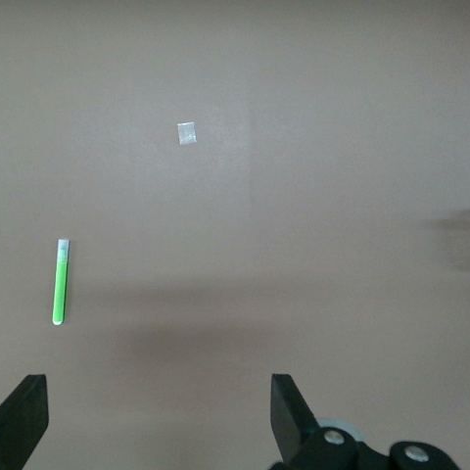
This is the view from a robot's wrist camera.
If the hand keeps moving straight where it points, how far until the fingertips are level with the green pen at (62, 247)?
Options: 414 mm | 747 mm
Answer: 414 mm
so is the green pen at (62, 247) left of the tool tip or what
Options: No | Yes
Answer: Yes
